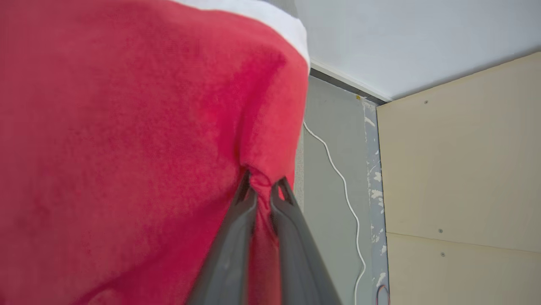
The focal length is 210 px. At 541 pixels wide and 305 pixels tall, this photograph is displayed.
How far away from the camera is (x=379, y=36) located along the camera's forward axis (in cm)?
54.4

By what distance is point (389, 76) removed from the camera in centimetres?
68.8

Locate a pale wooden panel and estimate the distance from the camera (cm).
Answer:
[456, 169], 62.9 cm

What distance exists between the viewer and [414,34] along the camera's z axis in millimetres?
525

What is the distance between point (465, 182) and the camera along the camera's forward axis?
60.6 centimetres

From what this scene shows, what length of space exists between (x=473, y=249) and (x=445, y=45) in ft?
1.927

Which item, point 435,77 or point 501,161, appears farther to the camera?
point 435,77

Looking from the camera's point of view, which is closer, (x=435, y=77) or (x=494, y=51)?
(x=494, y=51)

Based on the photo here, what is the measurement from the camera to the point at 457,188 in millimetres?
623

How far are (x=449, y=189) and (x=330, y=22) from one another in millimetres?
612

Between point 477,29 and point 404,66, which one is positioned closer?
point 477,29

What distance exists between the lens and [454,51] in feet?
1.845

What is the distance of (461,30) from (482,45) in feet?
0.343

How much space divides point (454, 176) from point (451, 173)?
0.41 inches

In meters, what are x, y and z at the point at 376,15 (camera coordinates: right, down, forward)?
(0.254, -0.372, 0.484)

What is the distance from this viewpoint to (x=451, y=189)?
635 millimetres

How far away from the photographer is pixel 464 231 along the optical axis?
0.599 metres

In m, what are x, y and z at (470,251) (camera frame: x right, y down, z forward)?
(0.590, 0.243, 0.585)

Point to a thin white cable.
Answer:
(342, 178)
